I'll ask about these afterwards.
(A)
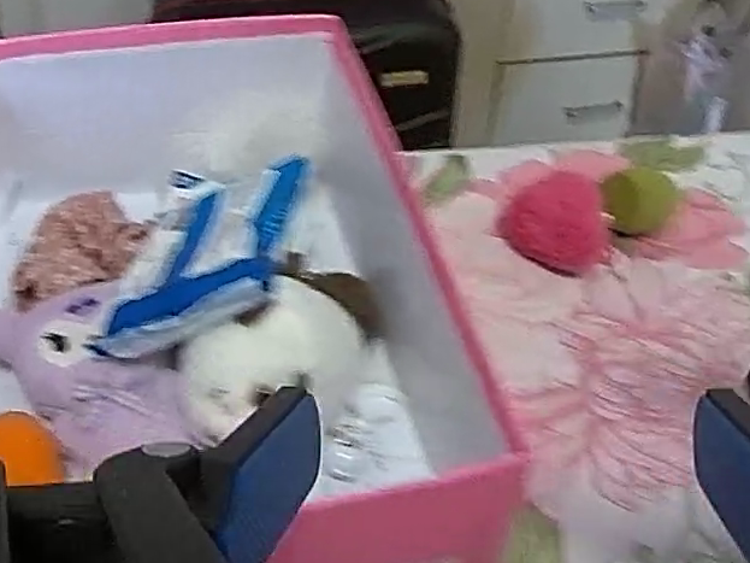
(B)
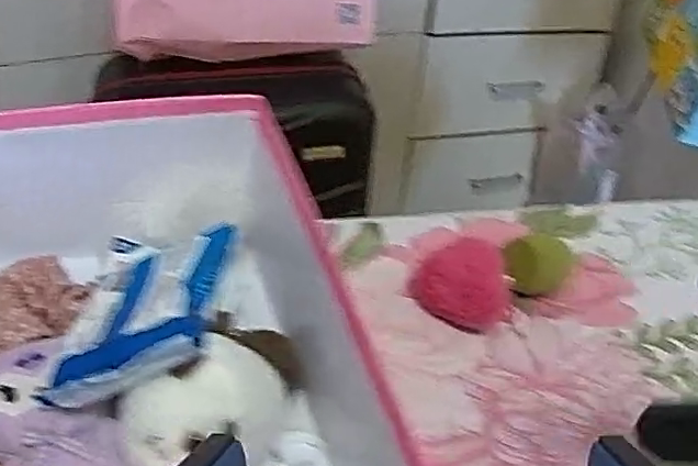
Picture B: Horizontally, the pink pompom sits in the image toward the right.
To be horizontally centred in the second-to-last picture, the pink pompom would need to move left.
